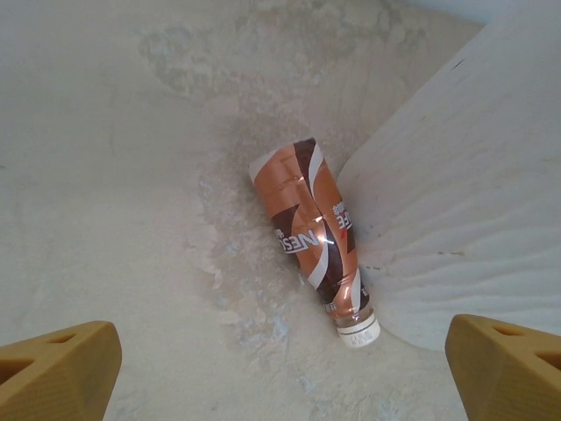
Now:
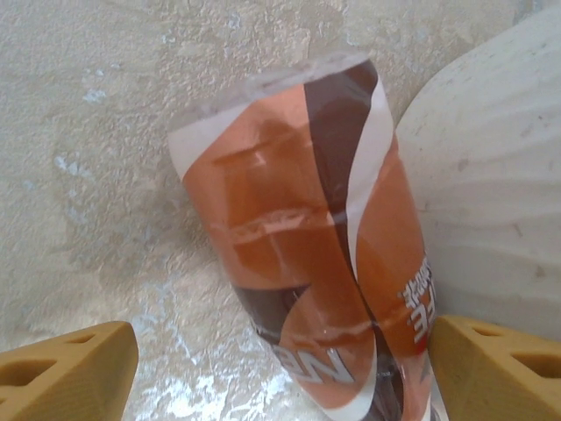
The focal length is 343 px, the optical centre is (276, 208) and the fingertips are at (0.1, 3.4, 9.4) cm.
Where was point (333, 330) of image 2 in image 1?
[309, 221]
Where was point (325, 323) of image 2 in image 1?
[306, 218]
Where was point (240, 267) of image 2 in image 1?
[275, 204]
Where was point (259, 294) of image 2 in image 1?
[282, 213]
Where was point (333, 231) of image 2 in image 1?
[305, 184]
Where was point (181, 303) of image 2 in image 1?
[246, 242]
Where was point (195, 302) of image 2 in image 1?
[252, 242]
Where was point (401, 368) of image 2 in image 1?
[336, 240]
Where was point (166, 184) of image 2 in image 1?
[240, 193]
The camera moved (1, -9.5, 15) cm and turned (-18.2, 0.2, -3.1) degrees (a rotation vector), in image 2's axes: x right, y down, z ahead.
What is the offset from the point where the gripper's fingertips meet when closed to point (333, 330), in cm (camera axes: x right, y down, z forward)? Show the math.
Match in image 1: (309, 221)
Lens distortion: small
Without the rotation = (309, 221) rotated by (18.2, -0.2, 3.1) degrees = (311, 111)
Disparity in y = 111 - 330 = -219 px
Pixels from centre = 111 - 208 = -97 px
Depth = (focal length * move down - pixels from centre * move ahead) / disparity = (343 * (-9.5) - (-97) * 15) / (-219) = (-3258.5 - (-1455)) / (-219) = -1803.5 / (-219) = 8.2 cm
Right of the camera = (x - centre x) * depth / focal length = (333 - 276) * 8.2 / 343 = 1.4 cm
Down from the camera = (y - centre y) * depth / focal length = (330 - 208) * 8.2 / 343 = 2.9 cm
Offset = (right, down, depth) - fingertips = (1.4, 2.9, 8.2) - (0.1, 3.4, 9.4) = (1.3, -0.5, -1.2) cm
Between the fingers? yes
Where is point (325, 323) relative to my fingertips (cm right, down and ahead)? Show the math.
Match in image 1: (306, 218)
Lens distortion: small
Without the rotation = (306, 218) rotated by (18.2, -0.2, 3.1) degrees = (308, 108)
Disparity in y = 108 - 323 = -215 px
Pixels from centre = 108 - 208 = -100 px
Depth = (focal length * move down - pixels from centre * move ahead) / disparity = (343 * (-9.5) - (-100) * 15) / (-215) = (-3258.5 - (-1500)) / (-215) = -1758.5 / (-215) = 8.2 cm
Right of the camera = (x - centre x) * depth / focal length = (325 - 276) * 8.2 / 343 = 1.2 cm
Down from the camera = (y - centre y) * depth / focal length = (323 - 208) * 8.2 / 343 = 2.7 cm
Offset = (right, down, depth) - fingertips = (1.2, 2.7, 8.2) - (0.1, 3.4, 9.4) = (1.1, -0.7, -1.2) cm
Between the fingers? maybe
